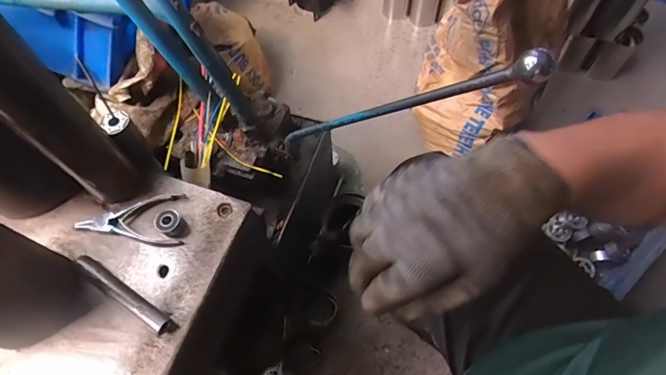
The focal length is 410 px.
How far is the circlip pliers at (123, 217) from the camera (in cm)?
51.7
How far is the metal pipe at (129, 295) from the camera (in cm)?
46.9
